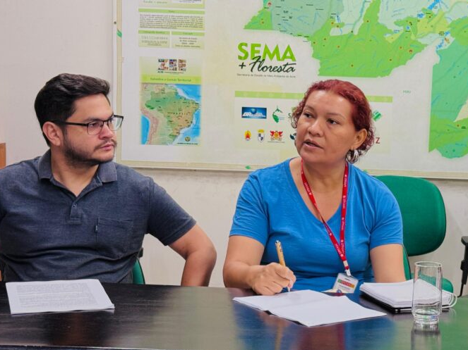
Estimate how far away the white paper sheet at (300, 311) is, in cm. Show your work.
Opposite edges: (239, 296), (375, 317)
Actual size ≈ 34.4 cm
Size in pixels = sqrt((375 - 239)^2 + (317 - 296)^2) = 138 px
Focal length ≈ 720 px
Depth = focal length * actual size / size in pixels = 720 * 34.4 / 138 = 179.5 cm
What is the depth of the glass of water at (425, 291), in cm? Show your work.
Opposite edges: (428, 261), (425, 328)
Actual size ≈ 16.0 cm
Size in pixels = sqrt((428 - 425)^2 + (328 - 261)^2) = 67 px
Depth = focal length * actual size / size in pixels = 720 * 16.0 / 67 = 171.9 cm
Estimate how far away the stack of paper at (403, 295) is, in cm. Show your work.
Opposite edges: (370, 298), (453, 293)
Actual size ≈ 22.2 cm
Size in pixels = sqrt((453 - 370)^2 + (298 - 293)^2) = 83 px
Depth = focal length * actual size / size in pixels = 720 * 22.2 / 83 = 192.6 cm
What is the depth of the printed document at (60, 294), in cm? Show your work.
Opposite edges: (8, 298), (107, 294)
Actual size ≈ 25.0 cm
Size in pixels = sqrt((107 - 8)^2 + (298 - 294)^2) = 99 px
Depth = focal length * actual size / size in pixels = 720 * 25.0 / 99 = 181.8 cm
